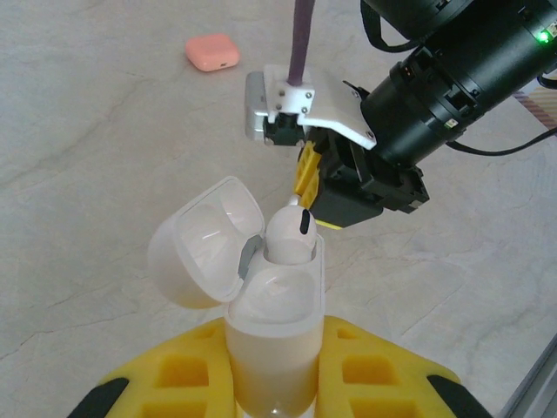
closer: the pink case at 211,52 or point 316,314 ... point 316,314
point 234,250 depth value (centimeters) ... 8.1
the open charging case at 274,296 distance from lens (centimeters) ... 7.2
more distant of point 494,289 / point 244,25 ... point 244,25
point 20,330 z distance from camera (centimeters) ... 21.4
